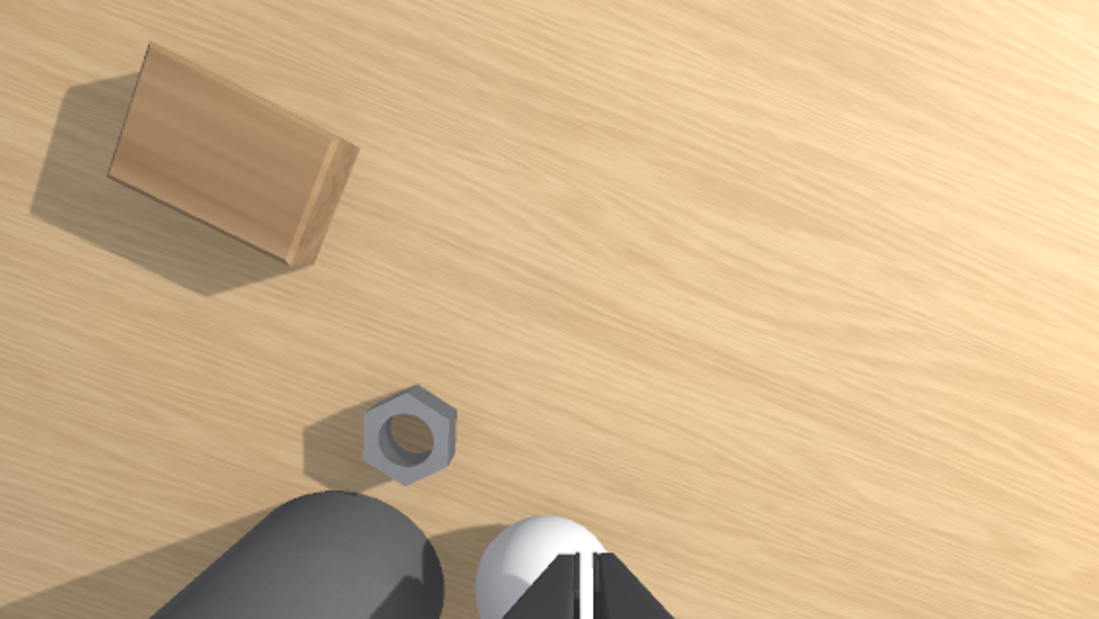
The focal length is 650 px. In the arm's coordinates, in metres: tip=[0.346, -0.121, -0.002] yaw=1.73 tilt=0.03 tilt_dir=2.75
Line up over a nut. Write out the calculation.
Nut: pixel (393, 452)
Going straight down, the gripper lands at: (584, 537)
Offset right in the picture ≈ -0.059 m
Offset up in the picture ≈ 0.022 m
Picture right, in the arm's axes = (cos(yaw), sin(yaw)) = (cos(1.73), sin(1.73)) = (-0.159, 0.987)
Picture up, in the arm's axes = (-sin(yaw), cos(yaw)) = (-0.987, -0.159)
Move = offset right × picture right + offset up × picture up = -0.059 × (-0.159, 0.987) + 0.022 × (-0.987, -0.159) = (-0.012, -0.062) m
Target = tip + move = (0.346, -0.121) + (-0.012, -0.062) = (0.334, -0.183) m
Distance to move = √((-0.012)² + (-0.062)²) = 0.063 m
Lined up already (within 0.02 m)? 0.063 ≥ 0.02, so no
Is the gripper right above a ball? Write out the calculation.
Ball: pixel (526, 563)
Going straight down, the gripper lands at: (584, 537)
Offset right in the picture ≈ -0.017 m
Offset up in the picture ≈ -0.002 m
Picture right, in the arm's axes = (cos(yaw), sin(yaw)) = (cos(1.73), sin(1.73)) = (-0.159, 0.987)
Picture up, in the arm's axes = (-sin(yaw), cos(yaw)) = (-0.987, -0.159)
Move = offset right × picture right + offset up × picture up = -0.017 × (-0.159, 0.987) + (-0.002) × (-0.987, -0.159) = (0.005, -0.016) m
Target = tip + move = (0.346, -0.121) + (0.005, -0.016) = (0.351, -0.137) m
Distance to move = √(0.005² + (-0.016)²) = 0.017 m
Lined up (within 0.02 m)? 0.017 < 0.02, so yes
